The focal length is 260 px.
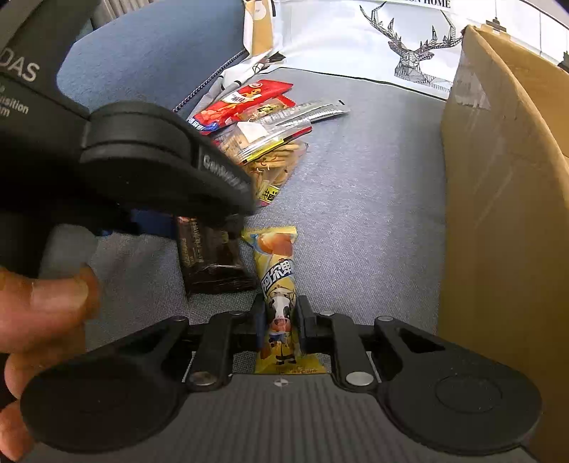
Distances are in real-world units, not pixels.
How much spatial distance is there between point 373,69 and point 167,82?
0.29 meters

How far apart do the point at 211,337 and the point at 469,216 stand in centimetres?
16.1

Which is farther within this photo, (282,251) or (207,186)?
(282,251)

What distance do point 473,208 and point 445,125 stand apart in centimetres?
14.9

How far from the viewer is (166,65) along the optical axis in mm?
231

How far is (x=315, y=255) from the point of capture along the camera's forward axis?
0.19 m

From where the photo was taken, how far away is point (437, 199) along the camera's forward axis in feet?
0.66

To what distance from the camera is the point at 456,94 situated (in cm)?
18.7

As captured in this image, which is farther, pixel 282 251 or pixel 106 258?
pixel 106 258

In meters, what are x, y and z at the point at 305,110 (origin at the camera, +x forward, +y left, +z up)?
(0.266, -0.025, 0.140)

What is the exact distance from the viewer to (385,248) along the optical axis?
0.19 m

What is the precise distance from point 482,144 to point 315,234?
0.14 m

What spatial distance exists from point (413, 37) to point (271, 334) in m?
0.48

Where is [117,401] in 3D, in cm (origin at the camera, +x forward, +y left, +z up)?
(4.2, 3.6, -3.6)

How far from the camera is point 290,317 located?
12.3 centimetres

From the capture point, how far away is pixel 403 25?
11.98 inches

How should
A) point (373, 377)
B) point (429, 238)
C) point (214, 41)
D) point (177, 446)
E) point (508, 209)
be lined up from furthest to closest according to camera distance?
1. point (214, 41)
2. point (429, 238)
3. point (508, 209)
4. point (373, 377)
5. point (177, 446)

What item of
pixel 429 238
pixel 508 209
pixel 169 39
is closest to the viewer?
pixel 508 209

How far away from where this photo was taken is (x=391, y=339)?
0.07 m

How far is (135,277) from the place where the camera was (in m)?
0.19

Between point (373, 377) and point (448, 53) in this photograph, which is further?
point (448, 53)

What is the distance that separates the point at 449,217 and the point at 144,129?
0.687 ft

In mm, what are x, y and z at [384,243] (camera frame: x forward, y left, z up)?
(188, -76, -3)
